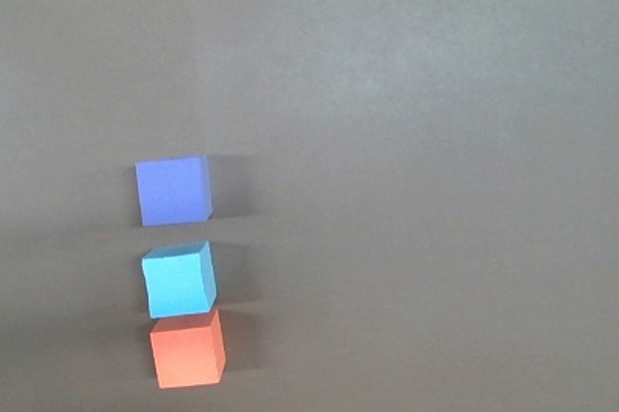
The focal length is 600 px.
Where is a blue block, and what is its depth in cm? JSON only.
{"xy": [178, 277], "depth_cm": 57.1}
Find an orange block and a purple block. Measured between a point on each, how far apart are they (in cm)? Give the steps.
Orange block: pixel (187, 351), depth ≈ 58.8 cm
Purple block: pixel (173, 190), depth ≈ 55.2 cm
Offset across the image ≈ 15.6 cm
Depth offset = 58.8 − 55.2 = 3.6 cm
Total distance = √(offset across the image² + depth offset²) = √(15.6² + 3.6²) = 16.0 cm
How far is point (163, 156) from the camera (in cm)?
60.7
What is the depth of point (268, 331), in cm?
64.1
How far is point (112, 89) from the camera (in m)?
0.595
